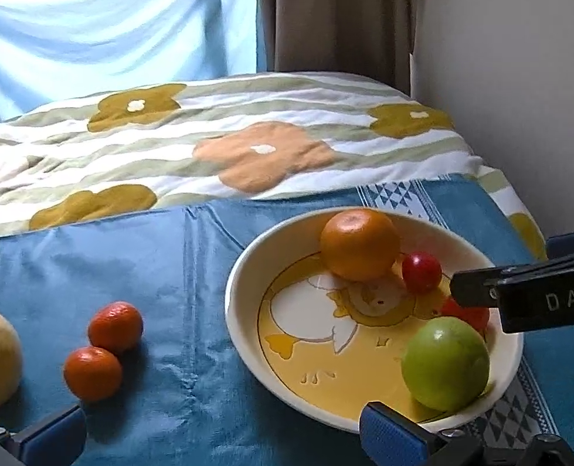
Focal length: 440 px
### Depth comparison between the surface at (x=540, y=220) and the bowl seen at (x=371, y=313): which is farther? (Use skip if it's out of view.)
The surface at (x=540, y=220)

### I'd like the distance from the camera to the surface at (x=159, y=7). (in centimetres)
139.0 cm

